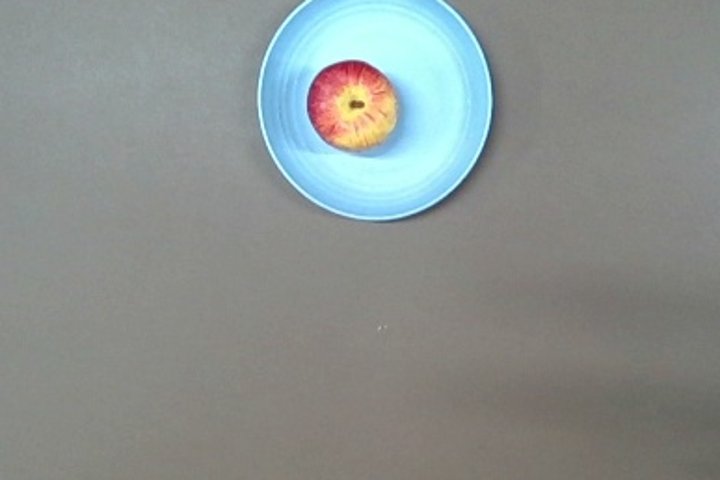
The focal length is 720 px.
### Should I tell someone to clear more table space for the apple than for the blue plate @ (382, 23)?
no

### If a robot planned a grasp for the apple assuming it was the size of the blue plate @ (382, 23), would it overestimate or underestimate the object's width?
overestimate

